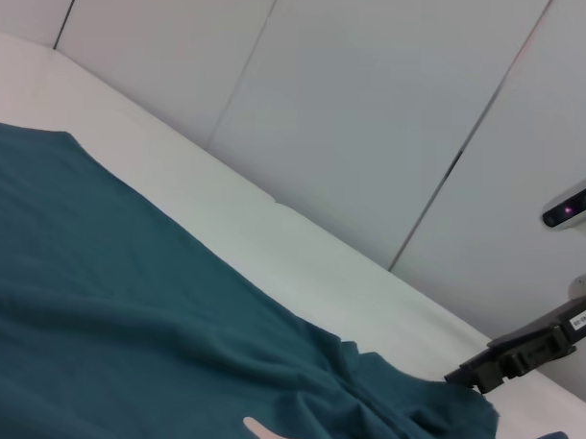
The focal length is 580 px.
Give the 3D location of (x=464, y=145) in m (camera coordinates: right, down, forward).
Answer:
(0.243, -0.105, 0.837)

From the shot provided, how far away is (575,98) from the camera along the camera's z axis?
0.772 meters

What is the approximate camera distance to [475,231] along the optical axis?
833 mm

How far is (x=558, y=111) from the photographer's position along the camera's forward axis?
78.2 centimetres

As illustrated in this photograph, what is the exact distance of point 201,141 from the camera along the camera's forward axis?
1.024 m

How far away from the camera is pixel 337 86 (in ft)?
3.002

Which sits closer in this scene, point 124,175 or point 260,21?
point 124,175

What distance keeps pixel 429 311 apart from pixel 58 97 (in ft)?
1.930

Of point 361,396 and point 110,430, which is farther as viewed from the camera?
point 361,396

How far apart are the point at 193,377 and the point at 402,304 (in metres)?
0.426

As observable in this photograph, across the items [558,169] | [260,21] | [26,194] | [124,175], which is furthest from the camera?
[260,21]

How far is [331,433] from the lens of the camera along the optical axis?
1.216ft

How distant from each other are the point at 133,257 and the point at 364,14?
1.935ft

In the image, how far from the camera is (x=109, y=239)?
0.481 metres

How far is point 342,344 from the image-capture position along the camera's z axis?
46.6cm

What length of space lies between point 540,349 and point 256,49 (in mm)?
682

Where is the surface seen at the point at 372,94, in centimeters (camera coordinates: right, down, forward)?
(12.0, -19.0, 89.2)

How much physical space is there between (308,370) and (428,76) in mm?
574

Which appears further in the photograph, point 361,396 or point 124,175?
point 124,175

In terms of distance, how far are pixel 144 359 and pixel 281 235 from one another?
41.7 centimetres

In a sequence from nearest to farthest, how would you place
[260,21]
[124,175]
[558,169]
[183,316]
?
[183,316]
[124,175]
[558,169]
[260,21]

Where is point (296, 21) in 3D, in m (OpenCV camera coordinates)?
(0.005, -0.317, 0.941)

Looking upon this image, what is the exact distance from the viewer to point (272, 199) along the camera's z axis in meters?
0.915
